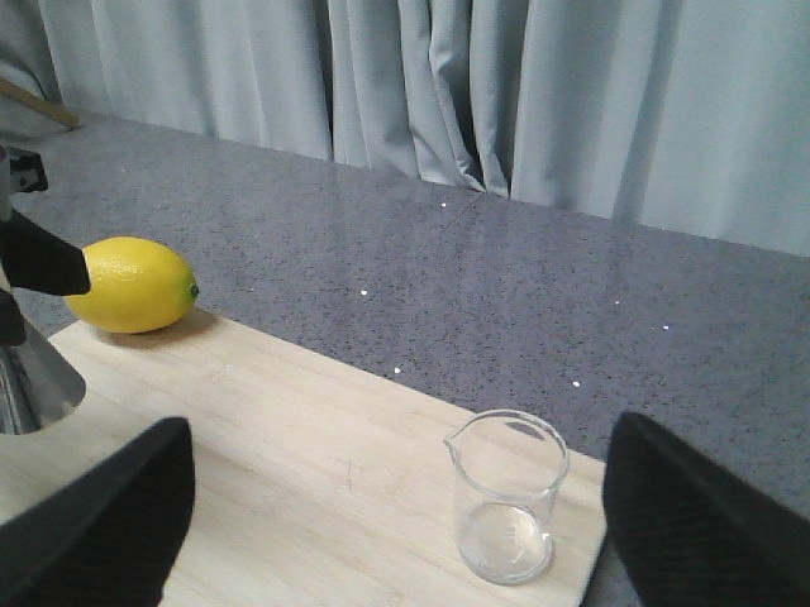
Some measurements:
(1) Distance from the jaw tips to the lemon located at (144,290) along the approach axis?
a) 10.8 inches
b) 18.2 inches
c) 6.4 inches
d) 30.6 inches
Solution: a) 10.8 inches
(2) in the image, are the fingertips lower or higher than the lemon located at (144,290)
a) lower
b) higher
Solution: a) lower
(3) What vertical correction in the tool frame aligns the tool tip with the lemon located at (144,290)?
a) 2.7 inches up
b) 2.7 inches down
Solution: b) 2.7 inches down
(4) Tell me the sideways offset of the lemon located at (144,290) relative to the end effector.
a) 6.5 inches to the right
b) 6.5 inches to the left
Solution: b) 6.5 inches to the left
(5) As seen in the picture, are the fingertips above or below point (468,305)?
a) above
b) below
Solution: b) below
